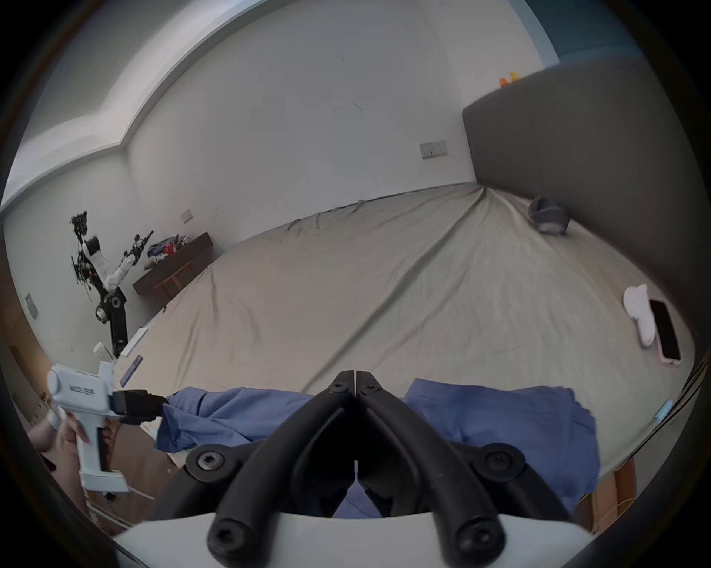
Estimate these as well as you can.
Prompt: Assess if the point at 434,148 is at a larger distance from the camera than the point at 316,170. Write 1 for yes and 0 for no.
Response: 0

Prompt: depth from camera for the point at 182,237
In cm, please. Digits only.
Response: 152.2

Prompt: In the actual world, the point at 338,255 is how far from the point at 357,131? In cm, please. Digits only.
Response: 98.1

